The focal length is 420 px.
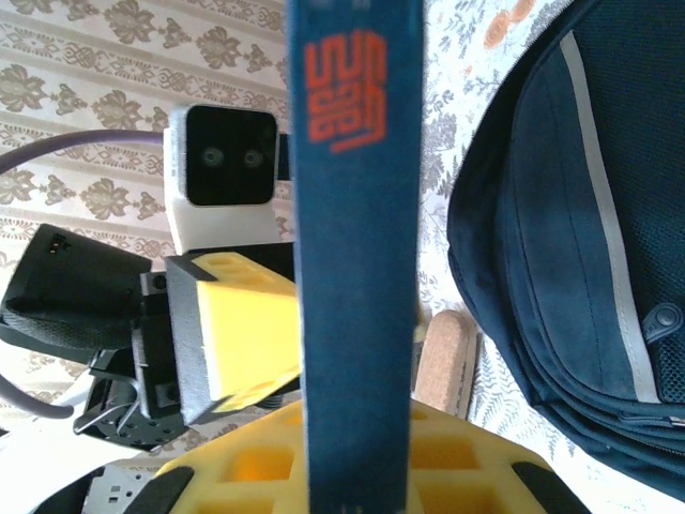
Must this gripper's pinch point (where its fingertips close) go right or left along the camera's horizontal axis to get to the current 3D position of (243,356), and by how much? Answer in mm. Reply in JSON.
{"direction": "left", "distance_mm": 28}

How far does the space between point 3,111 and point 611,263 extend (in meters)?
0.80

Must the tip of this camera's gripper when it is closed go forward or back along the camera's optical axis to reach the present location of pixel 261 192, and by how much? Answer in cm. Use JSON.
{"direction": "forward", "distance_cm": 9.9}

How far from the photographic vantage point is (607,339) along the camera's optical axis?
215 mm

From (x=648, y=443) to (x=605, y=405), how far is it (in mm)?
25

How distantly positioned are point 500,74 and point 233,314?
43.7cm

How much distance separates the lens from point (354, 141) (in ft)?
0.14

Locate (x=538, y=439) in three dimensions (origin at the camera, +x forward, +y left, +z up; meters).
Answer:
(0.328, -0.153, -0.145)

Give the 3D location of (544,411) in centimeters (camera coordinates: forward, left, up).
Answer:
(26.5, -12.7, -9.9)

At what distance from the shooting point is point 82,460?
0.29 m

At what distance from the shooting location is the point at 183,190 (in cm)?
17.4

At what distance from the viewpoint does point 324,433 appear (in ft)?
0.17

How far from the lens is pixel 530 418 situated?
339 millimetres

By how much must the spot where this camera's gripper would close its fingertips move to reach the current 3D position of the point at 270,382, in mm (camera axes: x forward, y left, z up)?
(19, 21, 2)

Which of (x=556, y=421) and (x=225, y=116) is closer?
(x=225, y=116)

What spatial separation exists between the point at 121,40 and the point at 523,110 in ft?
2.11

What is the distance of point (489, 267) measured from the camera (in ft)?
1.02

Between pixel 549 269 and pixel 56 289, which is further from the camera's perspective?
pixel 549 269

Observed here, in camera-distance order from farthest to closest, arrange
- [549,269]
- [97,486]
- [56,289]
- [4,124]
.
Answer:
[4,124], [97,486], [549,269], [56,289]

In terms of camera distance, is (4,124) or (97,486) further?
(4,124)

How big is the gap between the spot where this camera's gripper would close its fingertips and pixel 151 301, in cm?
11.2

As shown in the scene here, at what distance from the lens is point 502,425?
366mm

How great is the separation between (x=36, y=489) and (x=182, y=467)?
0.35 meters

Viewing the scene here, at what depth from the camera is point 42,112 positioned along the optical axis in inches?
24.91

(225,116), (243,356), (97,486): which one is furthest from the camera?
(97,486)

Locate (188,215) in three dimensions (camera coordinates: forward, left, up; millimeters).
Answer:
(178, 67, 17)

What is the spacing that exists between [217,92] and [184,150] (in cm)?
60.4
